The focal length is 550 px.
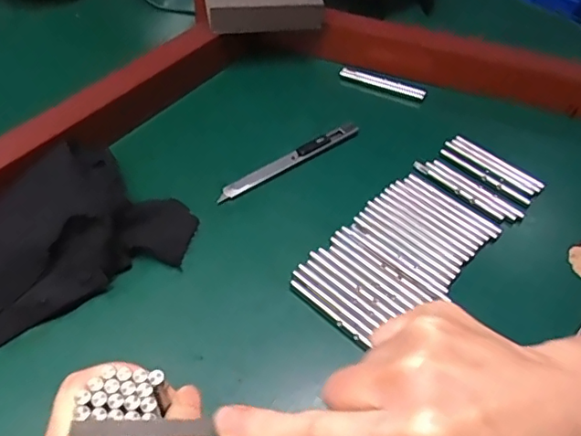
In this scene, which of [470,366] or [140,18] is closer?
[470,366]

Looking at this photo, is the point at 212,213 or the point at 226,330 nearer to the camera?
the point at 226,330

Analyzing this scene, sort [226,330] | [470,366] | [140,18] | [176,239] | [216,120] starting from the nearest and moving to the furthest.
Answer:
1. [470,366]
2. [226,330]
3. [176,239]
4. [216,120]
5. [140,18]

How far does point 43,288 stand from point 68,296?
15mm

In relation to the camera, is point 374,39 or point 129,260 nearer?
point 129,260

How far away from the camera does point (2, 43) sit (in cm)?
61.9

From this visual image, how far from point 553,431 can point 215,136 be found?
0.325 m

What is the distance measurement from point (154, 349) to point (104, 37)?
17.56 inches

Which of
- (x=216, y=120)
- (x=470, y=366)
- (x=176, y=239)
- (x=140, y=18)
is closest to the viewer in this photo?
(x=470, y=366)

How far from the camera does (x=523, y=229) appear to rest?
0.519 m

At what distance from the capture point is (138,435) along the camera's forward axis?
20.8cm

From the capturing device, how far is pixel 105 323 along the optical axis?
331 mm

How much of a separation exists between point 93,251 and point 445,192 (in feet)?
0.819

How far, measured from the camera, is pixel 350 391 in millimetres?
206

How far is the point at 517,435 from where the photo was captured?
0.588 feet

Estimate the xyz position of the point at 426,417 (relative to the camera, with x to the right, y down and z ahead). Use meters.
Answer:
(0.043, 0.063, 0.173)

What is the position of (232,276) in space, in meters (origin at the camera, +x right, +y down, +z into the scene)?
(-0.037, 0.037, 0.353)

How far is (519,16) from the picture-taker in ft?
2.025

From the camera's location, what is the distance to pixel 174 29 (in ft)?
2.042

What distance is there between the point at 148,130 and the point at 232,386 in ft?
0.719

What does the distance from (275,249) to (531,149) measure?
0.883 feet

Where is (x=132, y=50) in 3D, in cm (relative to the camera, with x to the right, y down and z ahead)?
(-18.6, -19.6, 64.8)

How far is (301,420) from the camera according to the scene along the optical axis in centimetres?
19.3
